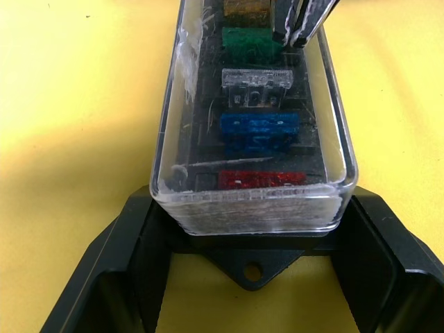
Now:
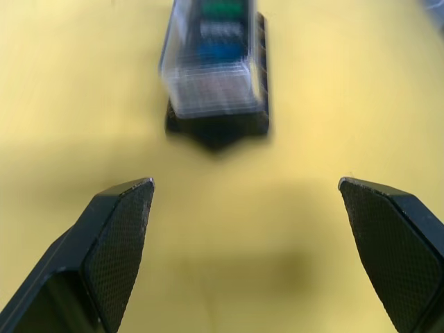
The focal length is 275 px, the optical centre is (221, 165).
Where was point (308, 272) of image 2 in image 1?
out of view
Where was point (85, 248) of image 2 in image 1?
on the gripper
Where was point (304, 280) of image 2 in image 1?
out of view
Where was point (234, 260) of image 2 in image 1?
out of view
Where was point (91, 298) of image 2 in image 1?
on the gripper
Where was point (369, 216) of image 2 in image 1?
on the gripper
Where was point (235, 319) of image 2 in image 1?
out of view
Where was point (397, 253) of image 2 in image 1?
on the gripper
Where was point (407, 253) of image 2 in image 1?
on the gripper
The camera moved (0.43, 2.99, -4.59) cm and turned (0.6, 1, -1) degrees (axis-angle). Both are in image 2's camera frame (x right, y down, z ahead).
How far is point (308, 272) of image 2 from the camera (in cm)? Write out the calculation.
Same point in image 1: out of view, so can't triangulate
Depth by eye ≈ 9.9 cm
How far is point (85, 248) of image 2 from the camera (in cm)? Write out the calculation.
Same point in image 1: it moves with the camera, so can't triangulate
Depth by eye ≈ 5.8 cm
